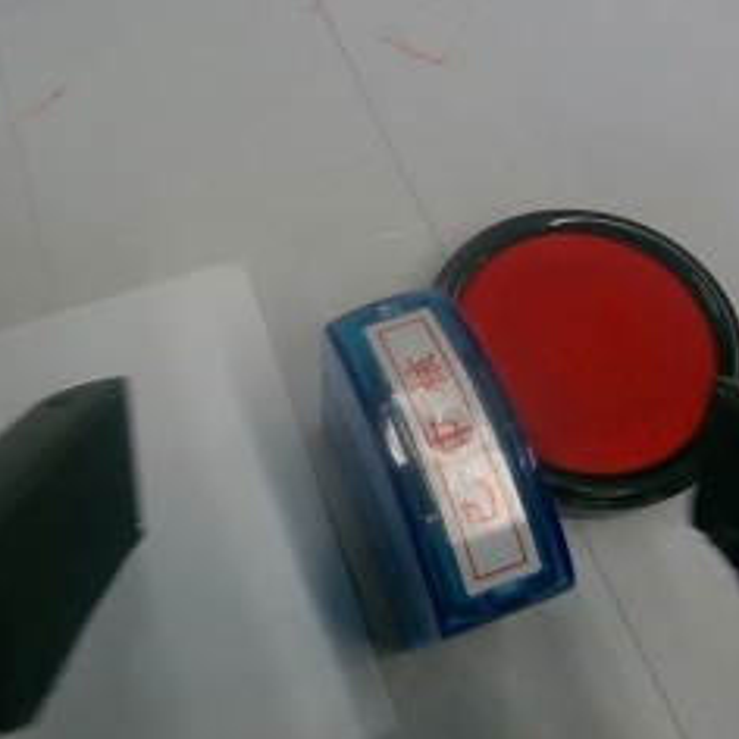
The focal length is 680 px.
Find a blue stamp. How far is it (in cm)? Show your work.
Location: (449, 468)
Opposite edges: (382, 302), (490, 619)
Size in the image = sqrt((490 - 382)^2 + (619 - 302)^2) = 335 px
Physical size ≈ 4.5 cm
Distance = focal length * physical size / size in the image = 680 * 4.5 / 335 = 9.1 cm
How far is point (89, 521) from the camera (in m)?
0.082
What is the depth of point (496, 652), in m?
0.132
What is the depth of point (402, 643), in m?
0.132
